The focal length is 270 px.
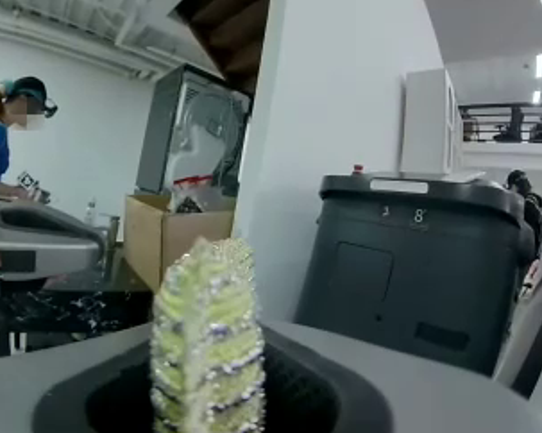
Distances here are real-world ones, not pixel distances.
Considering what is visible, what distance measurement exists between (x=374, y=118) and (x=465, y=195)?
41.51 inches

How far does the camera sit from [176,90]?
1.564 meters

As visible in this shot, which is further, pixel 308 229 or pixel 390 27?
pixel 390 27

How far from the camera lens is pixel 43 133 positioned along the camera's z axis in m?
2.264

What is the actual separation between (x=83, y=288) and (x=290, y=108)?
36.91 inches

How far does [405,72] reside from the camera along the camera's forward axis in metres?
1.777

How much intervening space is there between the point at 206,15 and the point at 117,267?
7.087ft

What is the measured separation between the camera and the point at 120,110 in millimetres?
2854

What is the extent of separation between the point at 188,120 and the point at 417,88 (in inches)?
61.41

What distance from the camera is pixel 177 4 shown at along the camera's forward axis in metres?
1.739

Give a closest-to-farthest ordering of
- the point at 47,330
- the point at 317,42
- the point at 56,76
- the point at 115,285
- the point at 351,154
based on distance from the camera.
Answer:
1. the point at 47,330
2. the point at 115,285
3. the point at 317,42
4. the point at 351,154
5. the point at 56,76

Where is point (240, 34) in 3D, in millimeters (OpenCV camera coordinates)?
(-214, -1547, 2002)

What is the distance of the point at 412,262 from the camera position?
0.626 metres

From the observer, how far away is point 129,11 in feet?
6.504

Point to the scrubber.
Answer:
[204, 330]

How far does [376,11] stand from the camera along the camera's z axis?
143.0 centimetres

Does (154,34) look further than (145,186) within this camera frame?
Yes

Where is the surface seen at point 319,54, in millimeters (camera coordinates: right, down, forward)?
(223, -671, 1029)
